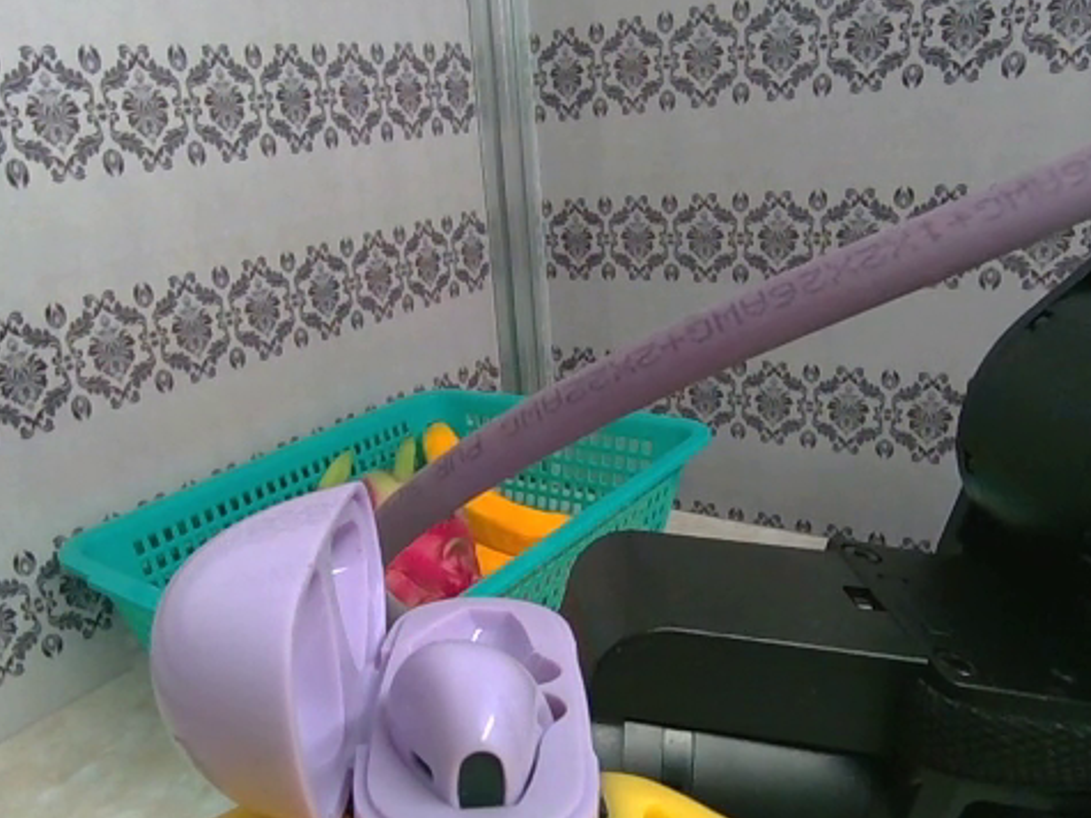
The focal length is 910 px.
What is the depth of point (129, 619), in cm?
51.0
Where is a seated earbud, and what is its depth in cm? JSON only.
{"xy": [465, 708], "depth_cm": 7.0}
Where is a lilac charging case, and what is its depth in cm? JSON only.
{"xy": [311, 711], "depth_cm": 7.1}
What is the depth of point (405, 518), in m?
0.147
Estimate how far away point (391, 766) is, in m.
0.073
